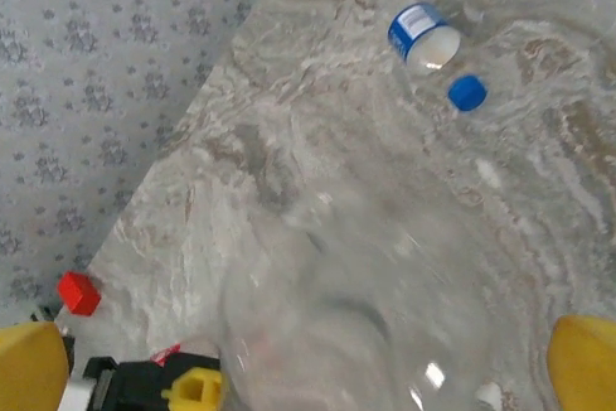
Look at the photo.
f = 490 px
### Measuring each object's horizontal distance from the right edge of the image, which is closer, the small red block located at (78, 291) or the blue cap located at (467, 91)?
the blue cap

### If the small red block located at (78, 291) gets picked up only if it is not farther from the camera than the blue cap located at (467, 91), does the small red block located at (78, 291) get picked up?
no

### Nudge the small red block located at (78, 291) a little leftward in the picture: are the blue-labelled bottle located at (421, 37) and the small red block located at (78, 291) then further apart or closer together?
further apart

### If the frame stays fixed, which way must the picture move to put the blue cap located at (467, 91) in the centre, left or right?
left

